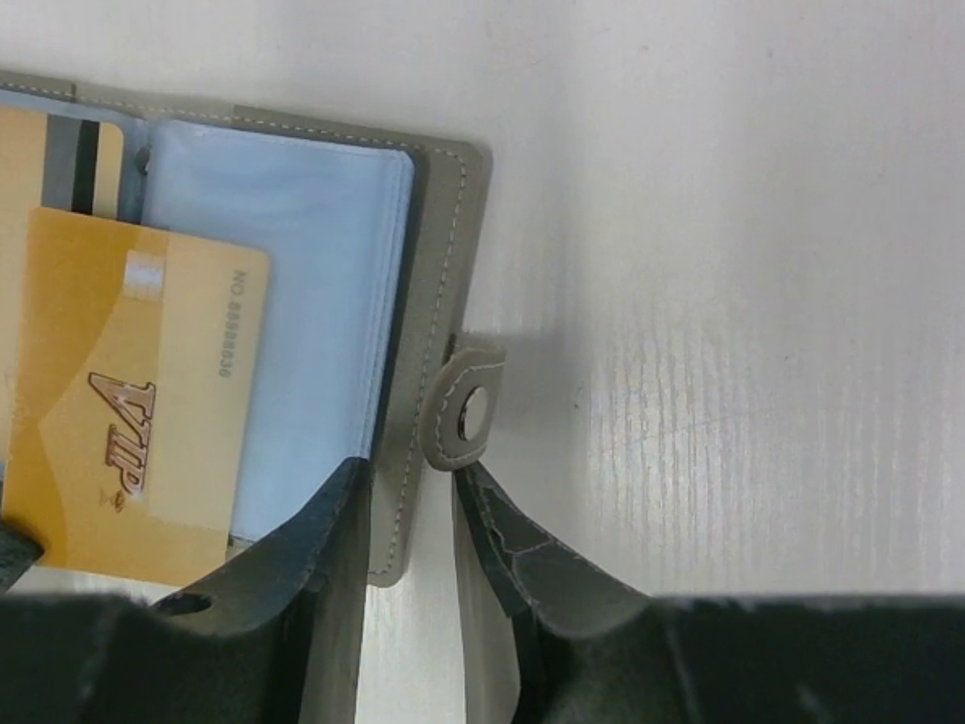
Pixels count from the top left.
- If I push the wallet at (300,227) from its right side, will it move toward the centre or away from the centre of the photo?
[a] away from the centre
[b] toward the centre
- [a] away from the centre
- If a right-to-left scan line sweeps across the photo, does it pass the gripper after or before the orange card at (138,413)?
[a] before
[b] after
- [a] before
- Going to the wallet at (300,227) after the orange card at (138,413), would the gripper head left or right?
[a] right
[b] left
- [a] right
